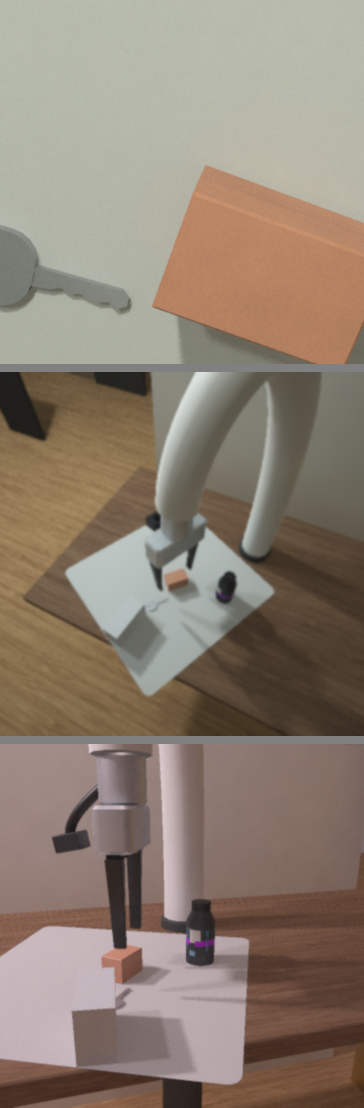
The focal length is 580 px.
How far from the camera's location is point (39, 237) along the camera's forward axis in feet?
0.64

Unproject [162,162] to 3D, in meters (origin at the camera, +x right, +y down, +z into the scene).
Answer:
(-0.006, -0.006, 0.183)

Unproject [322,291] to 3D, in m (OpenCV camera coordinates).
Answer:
(0.036, 0.028, 0.147)

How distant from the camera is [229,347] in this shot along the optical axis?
0.19 meters

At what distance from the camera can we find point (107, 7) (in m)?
0.17

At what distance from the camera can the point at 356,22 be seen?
0.17m

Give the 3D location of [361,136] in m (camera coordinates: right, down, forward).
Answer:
(0.055, -0.014, 0.173)

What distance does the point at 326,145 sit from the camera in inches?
6.89

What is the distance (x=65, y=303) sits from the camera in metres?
0.20

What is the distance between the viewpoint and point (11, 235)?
0.19 metres

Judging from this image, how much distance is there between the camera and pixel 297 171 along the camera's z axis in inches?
7.01

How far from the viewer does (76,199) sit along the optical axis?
0.620 feet
